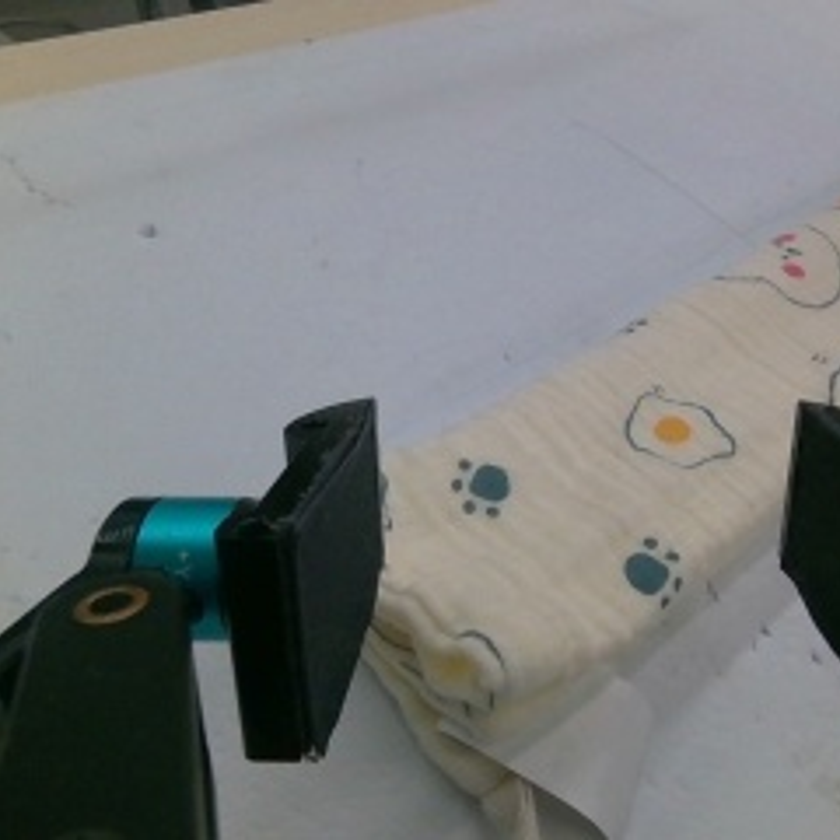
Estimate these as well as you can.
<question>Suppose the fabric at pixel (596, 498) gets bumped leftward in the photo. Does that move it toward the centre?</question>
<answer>Yes.</answer>
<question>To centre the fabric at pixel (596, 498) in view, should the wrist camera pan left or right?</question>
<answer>Right.</answer>
